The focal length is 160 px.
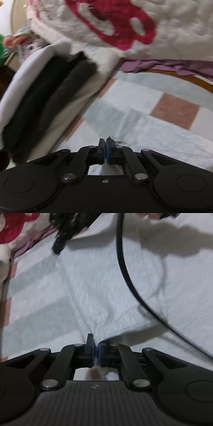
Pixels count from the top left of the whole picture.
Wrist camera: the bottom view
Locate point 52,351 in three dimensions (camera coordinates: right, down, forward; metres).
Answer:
(-0.073, 0.044, 0.203)

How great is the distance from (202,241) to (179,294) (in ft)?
0.404

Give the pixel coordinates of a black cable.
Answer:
[122,261]

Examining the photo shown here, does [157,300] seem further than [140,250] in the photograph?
No

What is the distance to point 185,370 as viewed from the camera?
7.1 centimetres

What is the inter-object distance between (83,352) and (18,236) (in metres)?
0.416

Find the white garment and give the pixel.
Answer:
[134,281]

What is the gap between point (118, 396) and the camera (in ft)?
0.192

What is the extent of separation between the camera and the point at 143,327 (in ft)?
0.533

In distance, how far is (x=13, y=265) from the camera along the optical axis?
34.5 centimetres

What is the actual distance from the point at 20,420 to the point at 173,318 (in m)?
0.175

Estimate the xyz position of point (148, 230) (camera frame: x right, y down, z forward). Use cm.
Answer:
(8.1, -16.2, 25.0)

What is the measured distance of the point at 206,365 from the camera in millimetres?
141

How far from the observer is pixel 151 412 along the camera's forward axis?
0.160ft

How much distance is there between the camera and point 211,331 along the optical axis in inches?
5.91

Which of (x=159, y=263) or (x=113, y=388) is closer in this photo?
(x=113, y=388)

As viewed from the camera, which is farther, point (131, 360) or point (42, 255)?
point (42, 255)

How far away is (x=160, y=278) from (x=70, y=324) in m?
0.141

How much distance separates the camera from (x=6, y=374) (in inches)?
2.42
